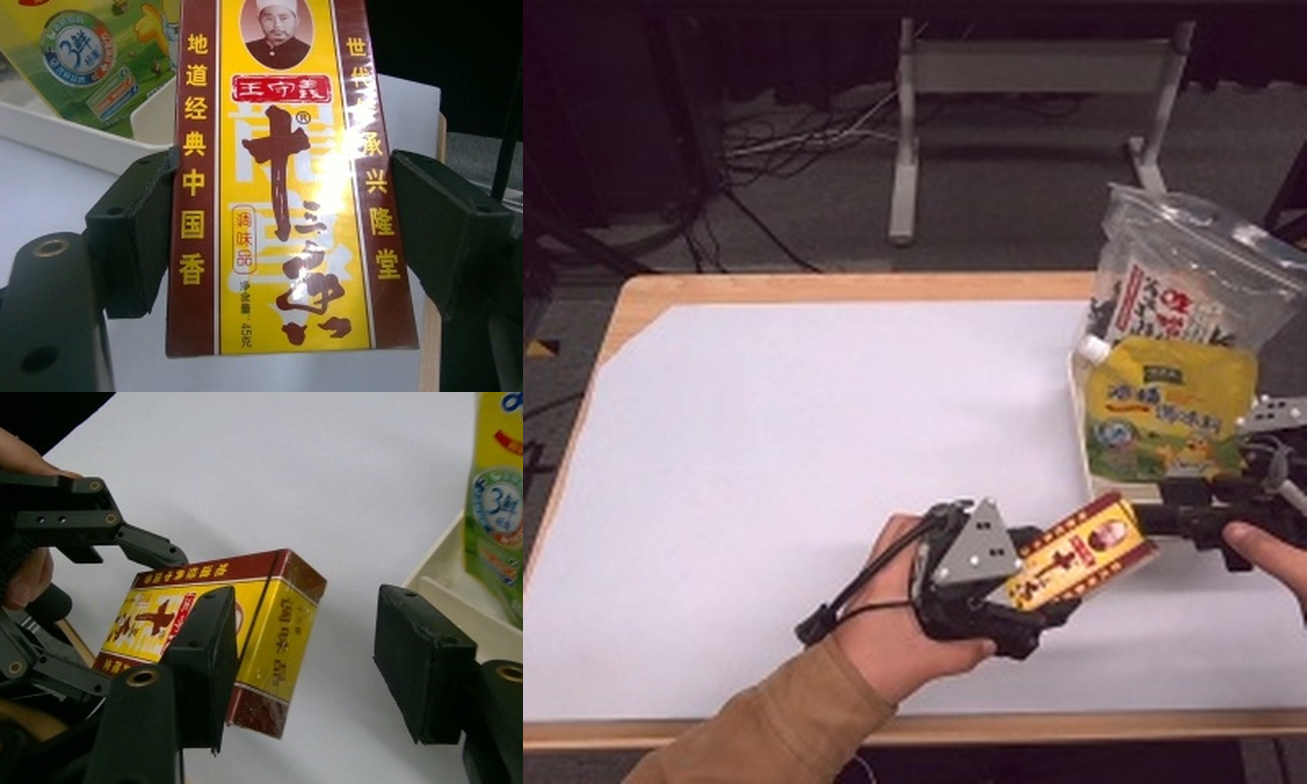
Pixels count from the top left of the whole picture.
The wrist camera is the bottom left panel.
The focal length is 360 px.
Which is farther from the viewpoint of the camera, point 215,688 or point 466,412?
point 466,412

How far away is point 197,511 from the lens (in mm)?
372

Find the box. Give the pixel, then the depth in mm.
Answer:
(258, 629), 113 mm

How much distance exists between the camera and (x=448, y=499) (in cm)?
28.2

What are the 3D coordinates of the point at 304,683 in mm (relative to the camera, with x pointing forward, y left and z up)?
(255, -31, -69)

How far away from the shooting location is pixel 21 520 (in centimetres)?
17.6

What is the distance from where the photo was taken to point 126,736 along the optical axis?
5.2cm

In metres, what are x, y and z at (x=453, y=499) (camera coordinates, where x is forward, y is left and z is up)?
(0.281, -0.156, 0.073)

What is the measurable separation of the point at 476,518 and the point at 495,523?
0.048 feet

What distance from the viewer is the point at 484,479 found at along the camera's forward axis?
17.3cm

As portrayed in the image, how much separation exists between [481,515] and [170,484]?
32.1cm

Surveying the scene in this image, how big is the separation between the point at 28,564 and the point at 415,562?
254mm

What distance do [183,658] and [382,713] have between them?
0.652ft

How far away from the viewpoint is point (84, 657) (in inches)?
13.34

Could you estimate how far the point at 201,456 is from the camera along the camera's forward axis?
411mm

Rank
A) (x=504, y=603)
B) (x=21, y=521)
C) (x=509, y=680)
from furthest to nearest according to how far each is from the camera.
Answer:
(x=504, y=603)
(x=21, y=521)
(x=509, y=680)

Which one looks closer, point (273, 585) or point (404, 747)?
point (273, 585)

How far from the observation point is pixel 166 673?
0.065m
